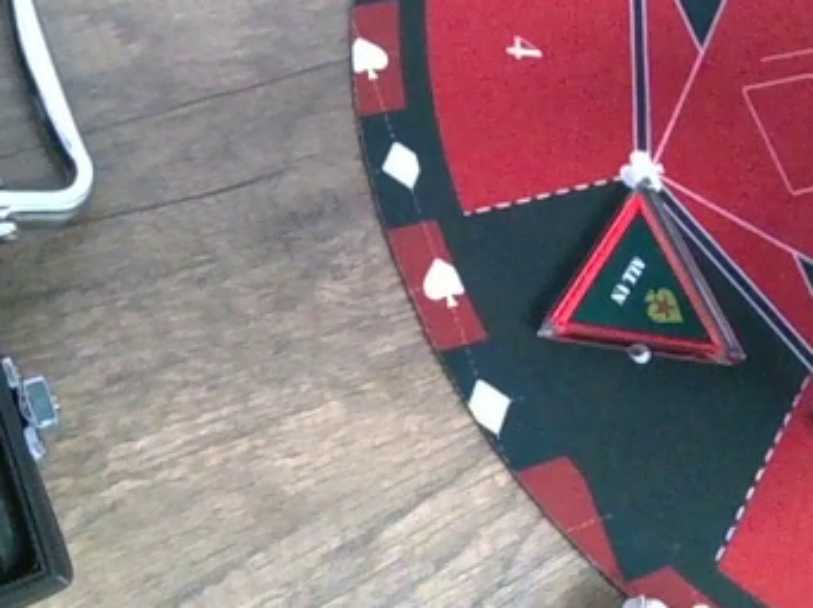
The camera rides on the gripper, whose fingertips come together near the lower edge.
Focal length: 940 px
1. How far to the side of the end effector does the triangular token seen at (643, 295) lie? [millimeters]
78 millimeters right
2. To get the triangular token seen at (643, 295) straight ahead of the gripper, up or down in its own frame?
down
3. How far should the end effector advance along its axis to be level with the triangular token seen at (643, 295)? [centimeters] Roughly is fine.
20 centimeters
